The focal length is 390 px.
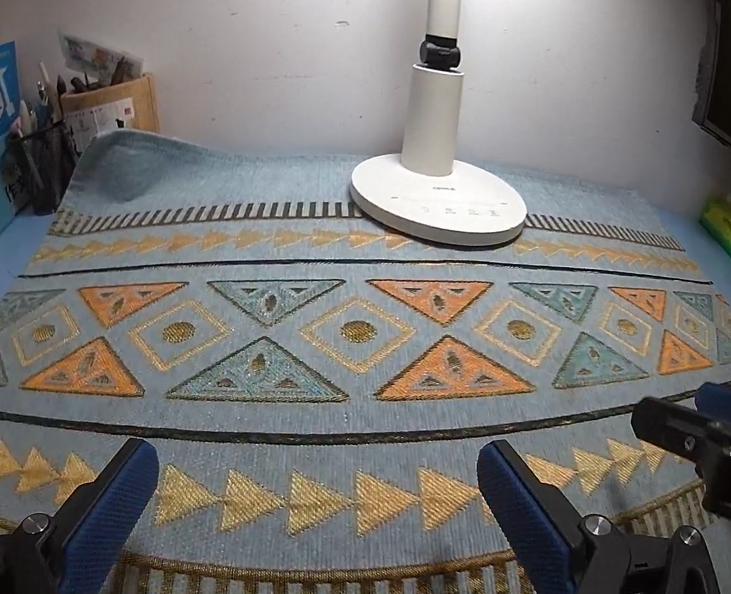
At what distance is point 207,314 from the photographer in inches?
8.15

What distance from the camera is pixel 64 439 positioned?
13.3 cm

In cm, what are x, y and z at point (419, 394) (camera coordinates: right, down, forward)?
(2.7, 4.6, 17.9)

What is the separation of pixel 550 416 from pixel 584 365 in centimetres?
5.1

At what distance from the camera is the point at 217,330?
19.8cm

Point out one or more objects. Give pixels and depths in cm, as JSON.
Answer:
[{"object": "mat", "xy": [319, 320], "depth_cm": 21.1}, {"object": "pen holder", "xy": [43, 164], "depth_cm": 27.9}, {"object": "blue worktop", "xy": [24, 239], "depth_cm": 26.4}]

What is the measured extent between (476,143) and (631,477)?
361mm

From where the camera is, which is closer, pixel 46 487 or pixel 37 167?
pixel 46 487

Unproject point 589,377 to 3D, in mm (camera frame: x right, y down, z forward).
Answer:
(133, 43, 196)

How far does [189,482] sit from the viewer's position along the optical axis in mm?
132

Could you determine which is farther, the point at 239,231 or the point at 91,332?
the point at 239,231

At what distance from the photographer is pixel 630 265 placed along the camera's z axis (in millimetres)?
304

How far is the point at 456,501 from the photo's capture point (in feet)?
0.455

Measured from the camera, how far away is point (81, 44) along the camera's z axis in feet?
0.732

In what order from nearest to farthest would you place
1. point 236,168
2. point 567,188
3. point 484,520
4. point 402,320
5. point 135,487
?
point 135,487, point 484,520, point 402,320, point 236,168, point 567,188

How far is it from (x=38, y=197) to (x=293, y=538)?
0.422 meters

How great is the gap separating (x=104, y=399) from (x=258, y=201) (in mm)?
211

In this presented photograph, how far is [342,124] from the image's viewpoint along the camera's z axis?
1.235 ft
